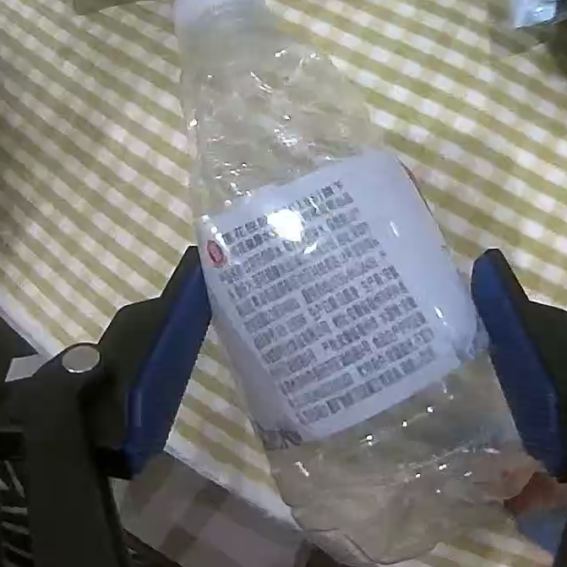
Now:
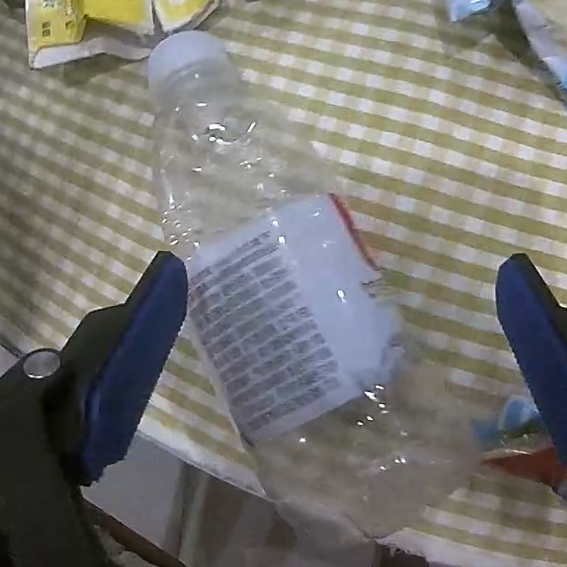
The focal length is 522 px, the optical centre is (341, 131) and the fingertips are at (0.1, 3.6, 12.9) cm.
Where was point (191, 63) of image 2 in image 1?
[230, 3]
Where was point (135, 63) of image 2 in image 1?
[155, 1]
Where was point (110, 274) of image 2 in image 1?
[91, 225]
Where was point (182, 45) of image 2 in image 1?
out of view
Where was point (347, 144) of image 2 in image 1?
[371, 132]
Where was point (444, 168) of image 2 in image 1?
[469, 176]
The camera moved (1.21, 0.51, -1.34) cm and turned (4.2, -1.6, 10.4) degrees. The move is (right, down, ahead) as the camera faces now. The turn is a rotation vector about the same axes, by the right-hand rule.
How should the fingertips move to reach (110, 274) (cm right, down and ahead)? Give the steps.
Match in image 1: (91, 225)
Lens distortion: significant, but it mostly cancels in the depth
Without the rotation = (91, 225) rotated by (-4.2, 1.6, -10.4) degrees = (129, 306)
Parallax in y = 306 - 274 = 32 px
Pixels from centre = 306 - 131 = 175 px
Depth = (focal length * move down - pixels from centre * move ahead) / parallax = (522 * 0.51 - 175 * (-1.34)) / 32 = (266.22 - (-234.5)) / 32 = 500.72 / 32 = 15.6 cm
Right of the camera ≈ -7.6 cm
Down from the camera ≈ 4.7 cm
From the fingertips = (right, down, depth) - fingertips = (-7.6, 4.7, 15.6) - (0.1, 3.6, 12.9) = (-7.7, 1.1, 2.7) cm
Is that point where the fingertips would close? no
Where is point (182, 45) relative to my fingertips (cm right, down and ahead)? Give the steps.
Match in image 1: out of view, so can't triangulate
Estimated depth ≈ 17.0 cm
Right of the camera ≈ -5.4 cm
Down from the camera ≈ -3.0 cm
From the fingertips = (right, down, depth) - fingertips = (-5.4, -3.0, 17.0) - (0.1, 3.6, 12.9) = (-5.5, -6.6, 4.1) cm
Is that point where the fingertips would close? no
